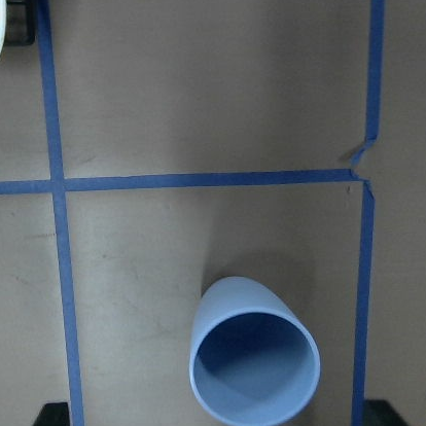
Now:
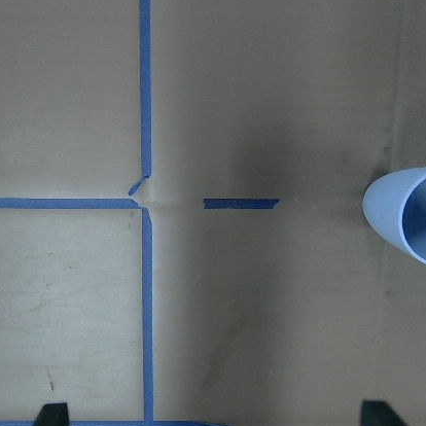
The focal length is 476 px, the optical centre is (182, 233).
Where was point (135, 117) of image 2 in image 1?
[361, 61]
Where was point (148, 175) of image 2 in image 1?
[374, 137]
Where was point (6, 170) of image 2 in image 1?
[192, 137]
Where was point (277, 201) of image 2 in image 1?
out of view
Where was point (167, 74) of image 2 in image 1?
[406, 2]
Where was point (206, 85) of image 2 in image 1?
out of view
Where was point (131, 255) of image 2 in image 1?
[346, 241]
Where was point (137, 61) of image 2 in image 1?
out of view
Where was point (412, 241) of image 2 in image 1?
out of view
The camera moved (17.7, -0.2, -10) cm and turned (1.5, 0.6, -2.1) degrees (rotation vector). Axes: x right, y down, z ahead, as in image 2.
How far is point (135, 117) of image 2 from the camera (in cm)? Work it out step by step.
In image 1: (361, 61)
Lens distortion: small
Corrected for the turn = (361, 61) rotated by (-1.5, -0.6, 2.1) degrees = (360, 82)
Parallax in x = 360 - 135 = 225 px
Pixels from centre = 360 - 182 = 178 px
Depth = (focal length * move right - pixels from centre * move ahead) / parallax = (476 * 17.7 - 178 * (-10)) / 225 = (8425.2 - (-1780)) / 225 = 10205.2 / 225 = 45.4 cm
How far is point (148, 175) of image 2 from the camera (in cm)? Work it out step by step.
In image 1: (374, 137)
Lens distortion: small
Corrected for the turn = (374, 137) rotated by (-1.5, -0.6, 2.1) degrees = (370, 157)
Parallax in x = 370 - 148 = 222 px
Pixels from centre = 370 - 182 = 188 px
Depth = (focal length * move right - pixels from centre * move ahead) / parallax = (476 * 17.7 - 188 * (-10)) / 222 = (8425.2 - (-1880)) / 222 = 10305.2 / 222 = 46.4 cm
